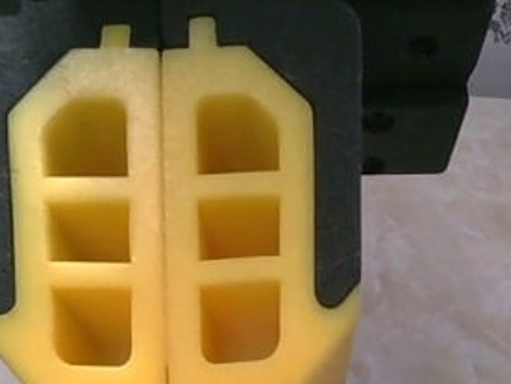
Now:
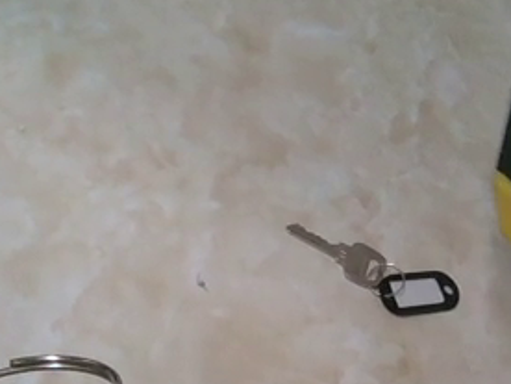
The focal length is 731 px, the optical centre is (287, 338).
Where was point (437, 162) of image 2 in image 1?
[408, 319]
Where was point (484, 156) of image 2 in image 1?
[447, 301]
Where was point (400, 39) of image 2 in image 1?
hidden
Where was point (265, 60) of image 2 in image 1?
hidden
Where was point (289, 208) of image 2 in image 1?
out of view
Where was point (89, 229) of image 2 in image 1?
out of view
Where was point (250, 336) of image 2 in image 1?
out of view
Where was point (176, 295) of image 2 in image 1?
out of view
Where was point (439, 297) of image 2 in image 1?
out of view
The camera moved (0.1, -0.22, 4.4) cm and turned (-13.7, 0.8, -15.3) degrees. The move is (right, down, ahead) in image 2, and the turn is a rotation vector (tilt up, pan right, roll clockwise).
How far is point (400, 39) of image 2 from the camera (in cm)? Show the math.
In image 1: hidden, so can't triangulate
Depth ≈ 45.9 cm
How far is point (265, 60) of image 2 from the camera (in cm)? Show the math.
In image 1: hidden, so can't triangulate
Depth ≈ 40.5 cm
